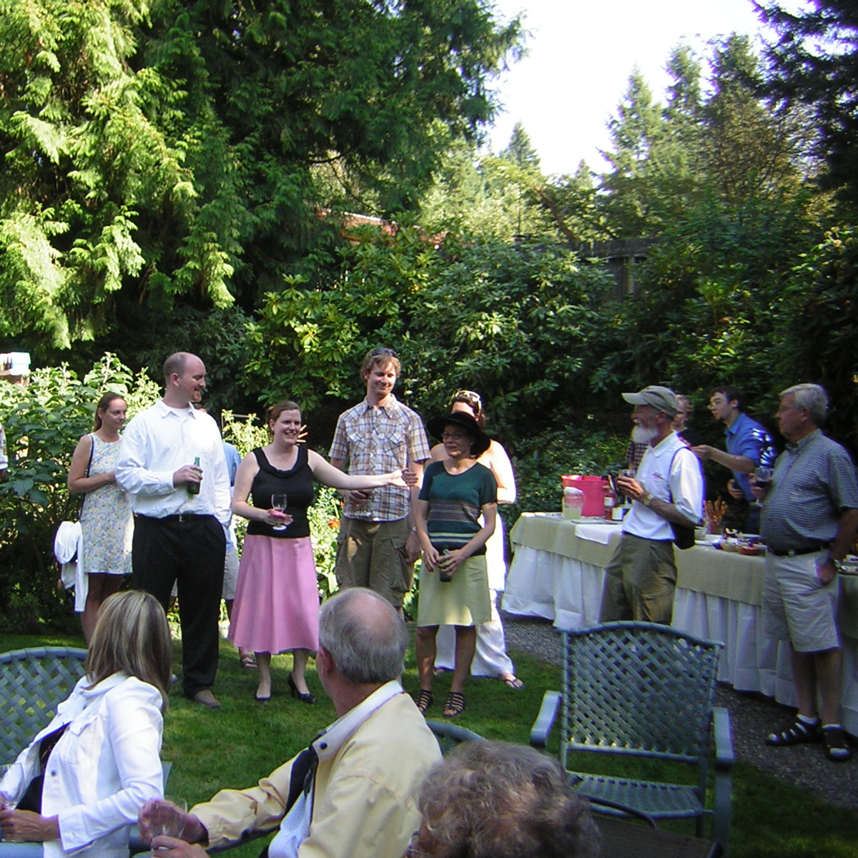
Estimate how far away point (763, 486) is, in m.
5.745
